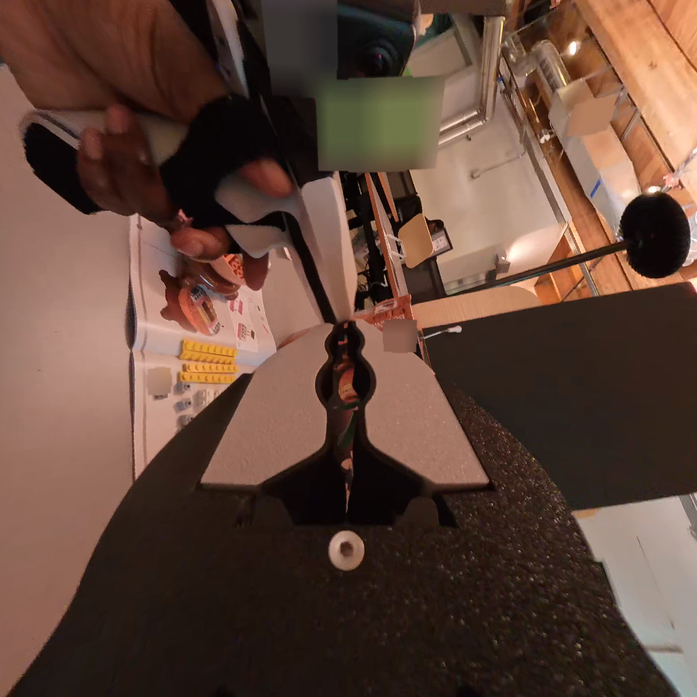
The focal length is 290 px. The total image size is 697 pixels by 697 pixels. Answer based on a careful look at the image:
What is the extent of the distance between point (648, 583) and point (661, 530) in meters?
0.62

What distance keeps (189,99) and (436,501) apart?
0.15 metres

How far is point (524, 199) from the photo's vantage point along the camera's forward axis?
4.63 m

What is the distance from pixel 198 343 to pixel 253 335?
0.09 meters

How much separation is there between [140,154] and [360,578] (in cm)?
16.1

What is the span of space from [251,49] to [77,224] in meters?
0.19

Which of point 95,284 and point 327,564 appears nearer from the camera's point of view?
point 327,564

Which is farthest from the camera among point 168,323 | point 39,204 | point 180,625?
point 168,323

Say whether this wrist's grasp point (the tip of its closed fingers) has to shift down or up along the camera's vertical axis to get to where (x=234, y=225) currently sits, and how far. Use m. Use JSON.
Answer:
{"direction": "up", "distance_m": 0.052}

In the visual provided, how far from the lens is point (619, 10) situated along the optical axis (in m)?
2.85

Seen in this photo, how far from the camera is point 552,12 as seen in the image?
3808mm

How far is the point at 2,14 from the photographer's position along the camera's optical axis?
0.328ft

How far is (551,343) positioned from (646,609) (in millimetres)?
5080

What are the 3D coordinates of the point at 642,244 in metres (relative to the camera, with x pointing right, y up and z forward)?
(1.442, 0.510, 1.435)

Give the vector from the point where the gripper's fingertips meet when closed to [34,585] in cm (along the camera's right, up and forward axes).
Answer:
(-15.5, -12.8, 0.2)

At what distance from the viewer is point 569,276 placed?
16.318 feet

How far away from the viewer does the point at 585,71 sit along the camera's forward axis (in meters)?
3.46

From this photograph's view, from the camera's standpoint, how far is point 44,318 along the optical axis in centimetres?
17.5

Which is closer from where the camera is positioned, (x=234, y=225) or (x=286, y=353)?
(x=286, y=353)

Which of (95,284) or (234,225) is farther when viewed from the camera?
(95,284)

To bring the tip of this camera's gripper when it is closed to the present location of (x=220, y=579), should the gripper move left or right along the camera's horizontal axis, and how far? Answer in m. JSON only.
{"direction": "left", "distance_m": 0.019}

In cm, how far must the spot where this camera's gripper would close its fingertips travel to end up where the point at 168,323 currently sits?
18.2

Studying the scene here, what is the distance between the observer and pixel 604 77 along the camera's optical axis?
3236mm

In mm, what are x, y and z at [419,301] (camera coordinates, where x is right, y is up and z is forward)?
(723, 478, 2996)

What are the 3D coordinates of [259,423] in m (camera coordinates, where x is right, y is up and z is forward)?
(-0.024, -0.020, 0.077)

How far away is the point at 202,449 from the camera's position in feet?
0.23

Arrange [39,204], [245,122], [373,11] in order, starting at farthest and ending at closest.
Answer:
[39,204] > [373,11] > [245,122]
